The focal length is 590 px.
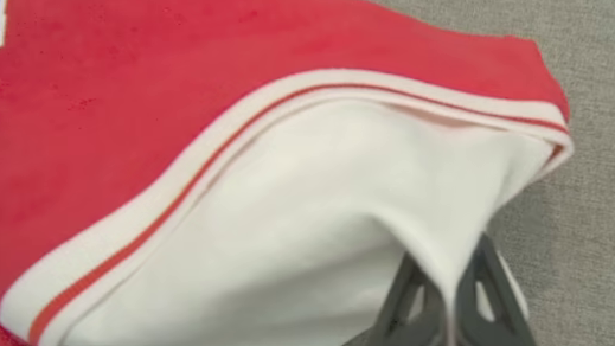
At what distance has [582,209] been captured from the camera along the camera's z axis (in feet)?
0.631

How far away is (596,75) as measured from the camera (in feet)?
0.702

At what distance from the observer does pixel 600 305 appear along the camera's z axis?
0.581 ft

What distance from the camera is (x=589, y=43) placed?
0.726 ft

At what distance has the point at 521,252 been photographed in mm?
191
